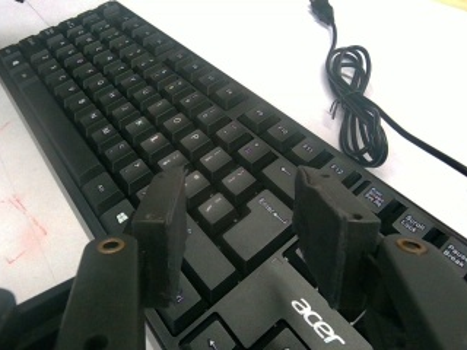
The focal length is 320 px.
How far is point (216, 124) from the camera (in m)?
0.189
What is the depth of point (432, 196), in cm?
17.5
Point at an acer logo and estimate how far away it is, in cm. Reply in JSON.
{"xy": [323, 330], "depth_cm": 12.2}
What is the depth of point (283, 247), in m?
0.142
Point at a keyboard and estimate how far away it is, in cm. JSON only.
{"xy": [134, 111], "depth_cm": 20.2}
